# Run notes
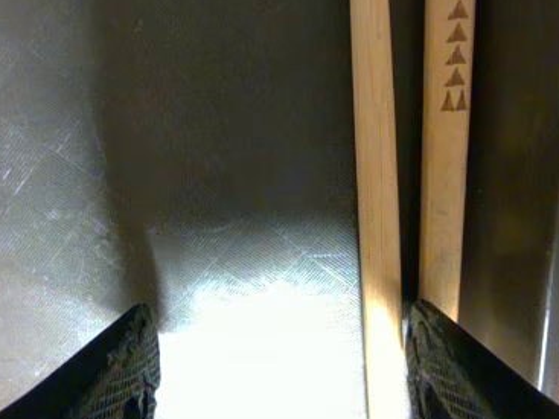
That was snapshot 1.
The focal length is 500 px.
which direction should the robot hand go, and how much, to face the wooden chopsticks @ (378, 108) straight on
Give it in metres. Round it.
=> right: 0.02, then up: 0.04
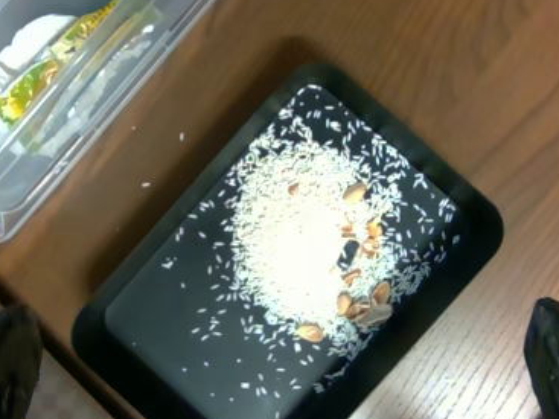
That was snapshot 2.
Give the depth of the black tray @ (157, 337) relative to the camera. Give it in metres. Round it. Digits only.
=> 0.38
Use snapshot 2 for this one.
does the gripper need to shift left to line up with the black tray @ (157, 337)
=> yes
